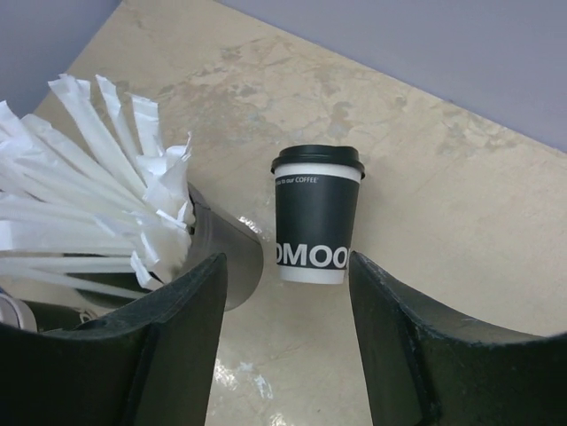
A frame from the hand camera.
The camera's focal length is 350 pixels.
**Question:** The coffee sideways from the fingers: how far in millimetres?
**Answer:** right by 24 mm

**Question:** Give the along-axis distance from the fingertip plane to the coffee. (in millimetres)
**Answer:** 110 mm

